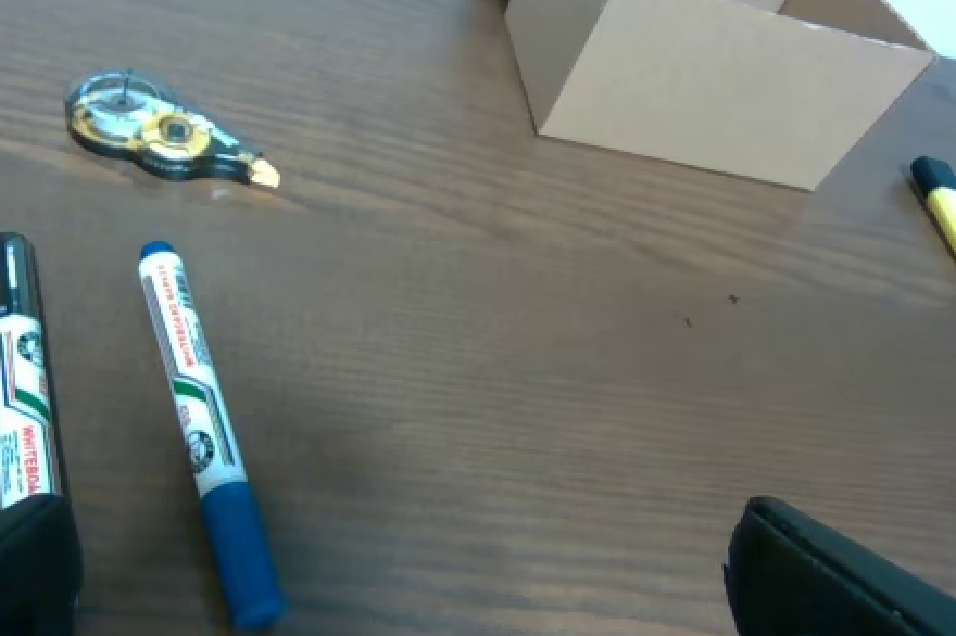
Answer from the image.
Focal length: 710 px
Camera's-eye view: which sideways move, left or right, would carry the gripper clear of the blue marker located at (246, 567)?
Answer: Right
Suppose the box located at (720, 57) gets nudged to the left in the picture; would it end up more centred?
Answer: Yes
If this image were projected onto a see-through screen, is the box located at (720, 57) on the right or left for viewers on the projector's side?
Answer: Right
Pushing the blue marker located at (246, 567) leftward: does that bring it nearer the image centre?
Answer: No
